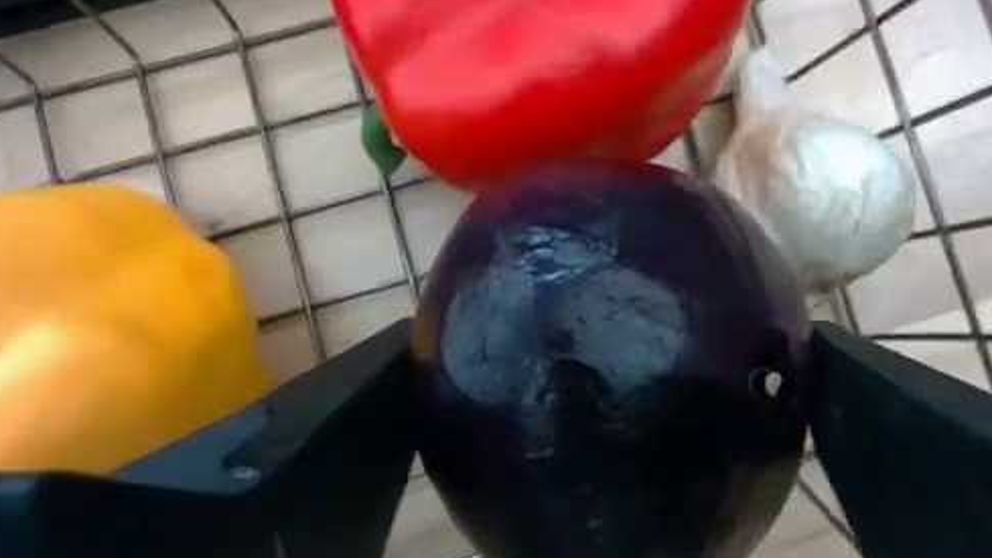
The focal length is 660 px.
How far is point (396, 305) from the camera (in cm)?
18.3
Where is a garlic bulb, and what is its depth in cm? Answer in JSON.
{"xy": [806, 169], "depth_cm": 15.0}
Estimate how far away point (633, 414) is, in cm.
7.9
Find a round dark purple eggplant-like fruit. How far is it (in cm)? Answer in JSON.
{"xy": [611, 319], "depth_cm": 8.1}
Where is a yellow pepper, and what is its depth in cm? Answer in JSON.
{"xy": [76, 341], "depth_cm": 12.0}
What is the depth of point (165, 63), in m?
0.184
